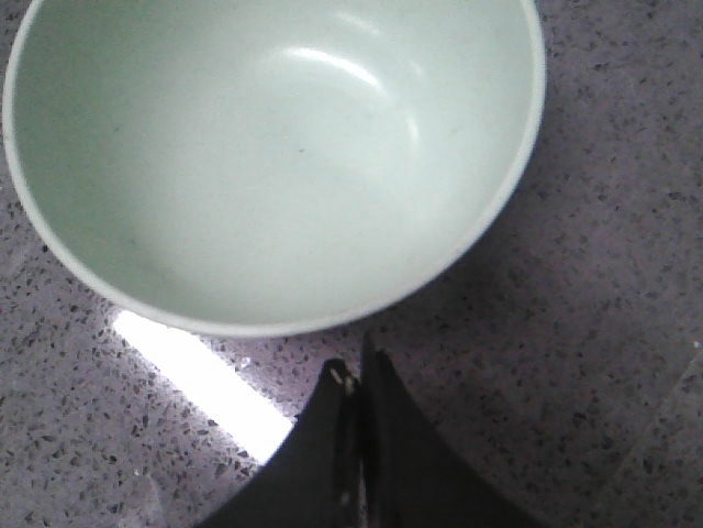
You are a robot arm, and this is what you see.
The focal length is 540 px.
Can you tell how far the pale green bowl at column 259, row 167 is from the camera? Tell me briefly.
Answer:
Roughly 18.5 cm from the viewpoint.
